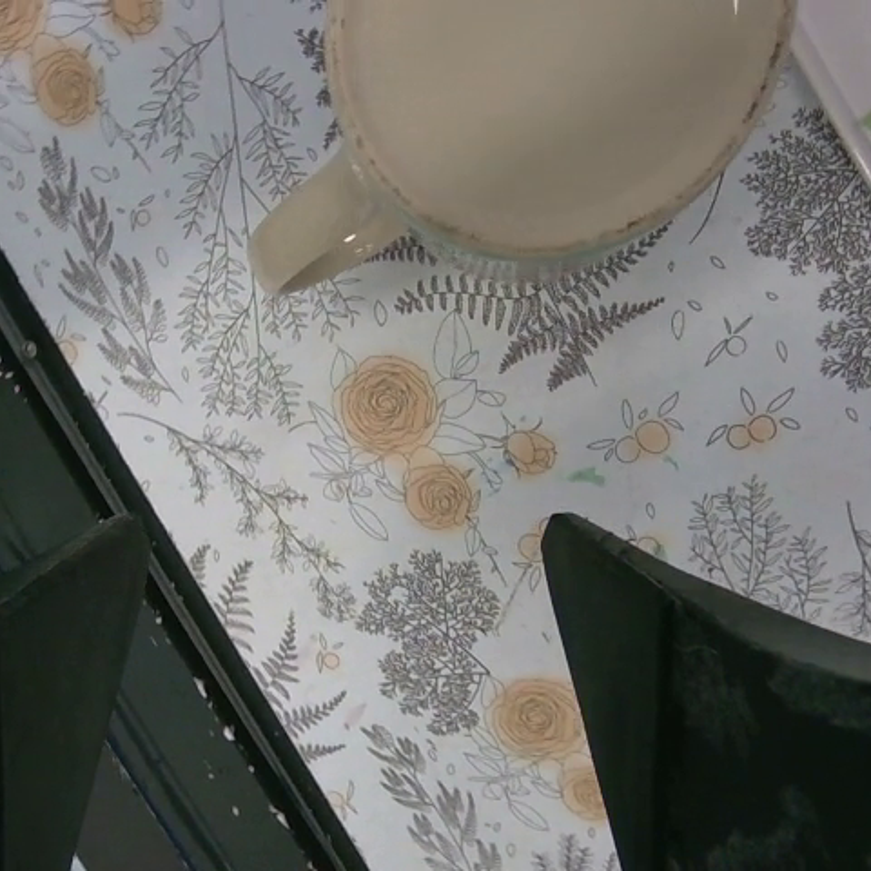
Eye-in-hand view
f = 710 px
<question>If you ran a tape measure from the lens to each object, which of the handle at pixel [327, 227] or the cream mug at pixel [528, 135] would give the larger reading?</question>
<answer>the handle</answer>
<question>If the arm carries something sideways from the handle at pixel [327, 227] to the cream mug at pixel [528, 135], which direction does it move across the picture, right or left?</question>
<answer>right</answer>
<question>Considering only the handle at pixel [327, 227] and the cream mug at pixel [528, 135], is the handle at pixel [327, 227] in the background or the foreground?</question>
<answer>the background</answer>
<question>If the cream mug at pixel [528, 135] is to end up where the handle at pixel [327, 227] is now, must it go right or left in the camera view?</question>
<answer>left</answer>
